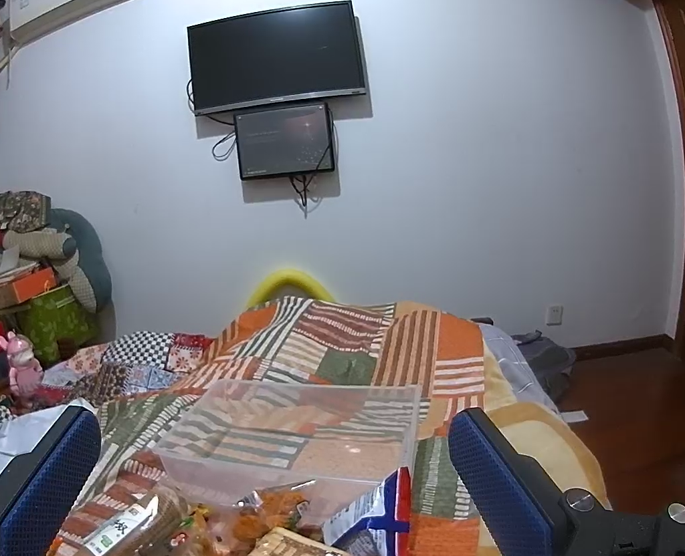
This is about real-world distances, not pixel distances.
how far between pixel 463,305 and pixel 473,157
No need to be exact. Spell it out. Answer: Two feet
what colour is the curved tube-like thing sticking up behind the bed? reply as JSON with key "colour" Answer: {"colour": "yellow"}
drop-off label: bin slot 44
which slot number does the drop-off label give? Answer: slot 44
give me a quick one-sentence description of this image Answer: A bedroom seen from between two gripper fingers, with a clear plastic bin and some packaged snacks on a patchwork-covered bed and a screen mounted on the wall.
